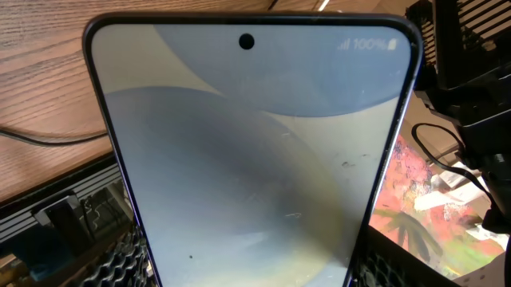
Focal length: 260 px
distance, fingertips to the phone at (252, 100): 53 mm.
